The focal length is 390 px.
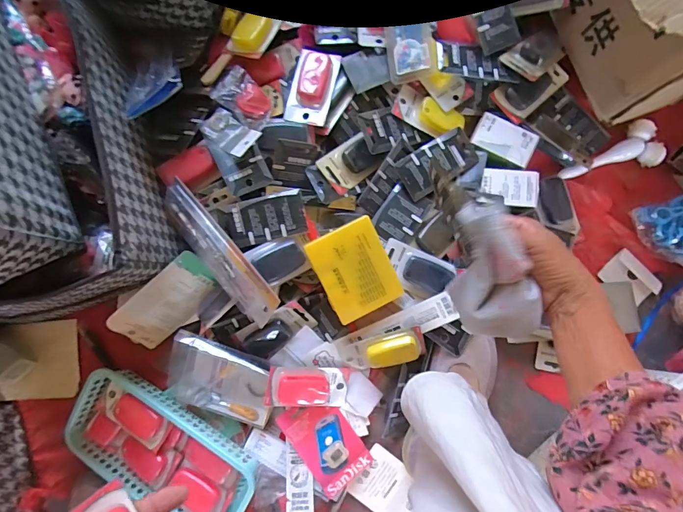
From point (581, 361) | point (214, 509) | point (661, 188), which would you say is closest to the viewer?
point (581, 361)

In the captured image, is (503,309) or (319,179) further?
(319,179)

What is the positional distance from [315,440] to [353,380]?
0.09 meters

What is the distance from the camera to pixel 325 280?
0.48 metres

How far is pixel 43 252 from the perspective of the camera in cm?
38.7

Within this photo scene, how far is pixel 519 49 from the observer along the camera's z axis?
526 millimetres

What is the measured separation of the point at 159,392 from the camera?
537 millimetres

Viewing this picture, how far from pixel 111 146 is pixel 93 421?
384mm

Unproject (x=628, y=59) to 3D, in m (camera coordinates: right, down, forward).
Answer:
(0.350, -0.240, 0.473)

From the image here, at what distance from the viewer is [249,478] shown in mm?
478

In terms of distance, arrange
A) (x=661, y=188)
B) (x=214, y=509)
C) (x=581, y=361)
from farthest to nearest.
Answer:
1. (x=661, y=188)
2. (x=214, y=509)
3. (x=581, y=361)

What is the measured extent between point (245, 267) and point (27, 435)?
446 mm

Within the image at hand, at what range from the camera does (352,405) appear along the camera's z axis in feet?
1.74

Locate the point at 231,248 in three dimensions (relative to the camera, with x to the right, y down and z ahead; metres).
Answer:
(-0.131, -0.009, 0.464)

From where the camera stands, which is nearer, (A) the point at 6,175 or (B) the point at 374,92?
(A) the point at 6,175

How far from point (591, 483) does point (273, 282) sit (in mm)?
362

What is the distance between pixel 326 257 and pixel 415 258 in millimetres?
117

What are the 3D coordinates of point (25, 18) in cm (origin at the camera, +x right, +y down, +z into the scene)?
(-38.6, -29.0, 47.4)

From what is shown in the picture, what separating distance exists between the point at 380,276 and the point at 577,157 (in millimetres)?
326

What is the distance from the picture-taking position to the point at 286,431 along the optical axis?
20.25 inches

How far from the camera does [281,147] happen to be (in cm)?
50.4

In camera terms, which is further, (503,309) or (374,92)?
(374,92)

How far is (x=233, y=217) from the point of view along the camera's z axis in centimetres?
49.7
